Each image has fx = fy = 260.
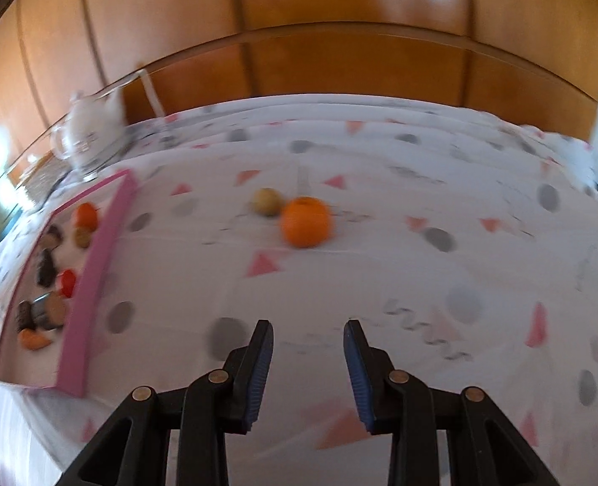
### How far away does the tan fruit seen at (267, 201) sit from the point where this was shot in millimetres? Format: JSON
{"value_mm": 230}

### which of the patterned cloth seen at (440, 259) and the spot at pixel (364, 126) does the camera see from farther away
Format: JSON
{"value": "spot at pixel (364, 126)"}

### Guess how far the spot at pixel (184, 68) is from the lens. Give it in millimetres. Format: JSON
{"value_mm": 392}

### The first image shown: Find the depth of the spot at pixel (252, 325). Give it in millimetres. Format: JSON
{"value_mm": 164}

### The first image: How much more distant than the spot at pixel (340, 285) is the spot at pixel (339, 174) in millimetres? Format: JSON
{"value_mm": 94}

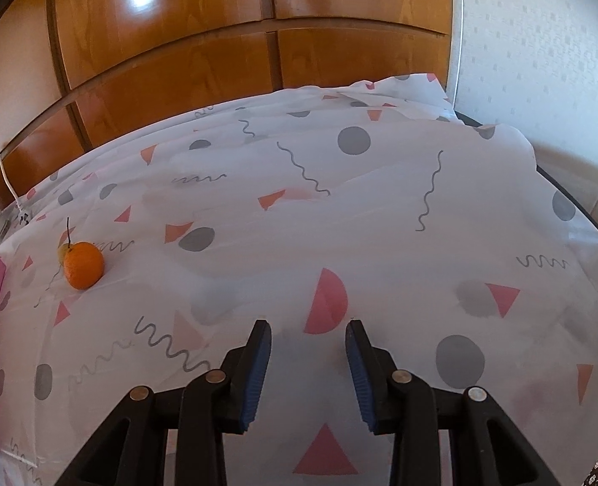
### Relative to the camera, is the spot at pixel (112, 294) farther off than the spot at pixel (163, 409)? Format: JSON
{"value": true}

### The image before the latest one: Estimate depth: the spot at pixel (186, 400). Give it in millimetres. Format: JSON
{"value_mm": 61}

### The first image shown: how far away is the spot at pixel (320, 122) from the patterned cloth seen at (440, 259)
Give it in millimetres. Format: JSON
{"value_mm": 236}

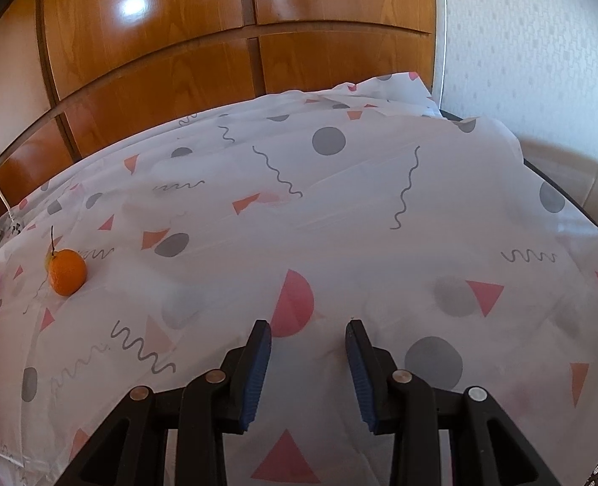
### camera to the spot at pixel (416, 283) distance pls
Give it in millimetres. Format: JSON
{"value_mm": 139}

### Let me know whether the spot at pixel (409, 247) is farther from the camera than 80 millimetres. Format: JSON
{"value": true}

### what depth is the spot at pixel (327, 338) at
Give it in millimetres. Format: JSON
{"value_mm": 122}

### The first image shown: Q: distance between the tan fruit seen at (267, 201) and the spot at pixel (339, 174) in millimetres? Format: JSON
{"value_mm": 92}

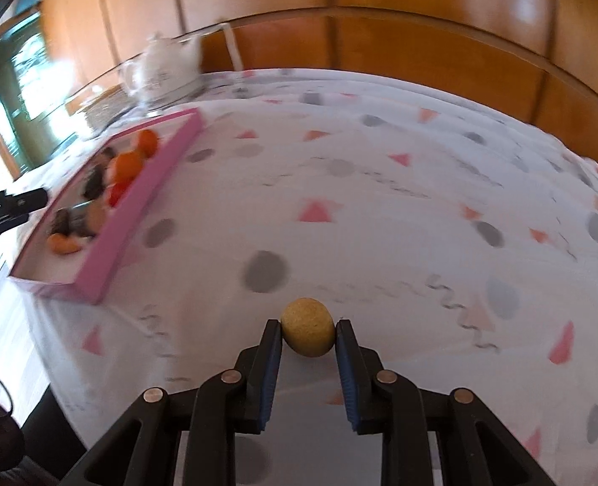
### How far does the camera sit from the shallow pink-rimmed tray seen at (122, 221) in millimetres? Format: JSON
{"value_mm": 186}

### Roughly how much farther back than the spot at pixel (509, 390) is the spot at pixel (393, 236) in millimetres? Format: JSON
{"value_mm": 84}

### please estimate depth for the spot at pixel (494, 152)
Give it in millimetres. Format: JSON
{"value_mm": 244}

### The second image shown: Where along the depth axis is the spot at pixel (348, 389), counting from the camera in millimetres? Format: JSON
{"value_mm": 106}

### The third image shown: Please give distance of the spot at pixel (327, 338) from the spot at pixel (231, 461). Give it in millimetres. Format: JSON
{"value_mm": 77}

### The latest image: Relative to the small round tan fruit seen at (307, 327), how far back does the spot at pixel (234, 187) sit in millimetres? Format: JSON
{"value_mm": 117}

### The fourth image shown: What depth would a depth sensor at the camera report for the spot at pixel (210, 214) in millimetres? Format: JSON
{"value_mm": 206}

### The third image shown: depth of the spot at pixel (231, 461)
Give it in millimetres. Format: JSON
{"value_mm": 79}

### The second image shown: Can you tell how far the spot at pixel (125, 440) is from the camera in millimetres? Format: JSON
{"value_mm": 45}

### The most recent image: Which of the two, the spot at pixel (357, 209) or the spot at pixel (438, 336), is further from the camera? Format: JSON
{"value": "spot at pixel (357, 209)"}

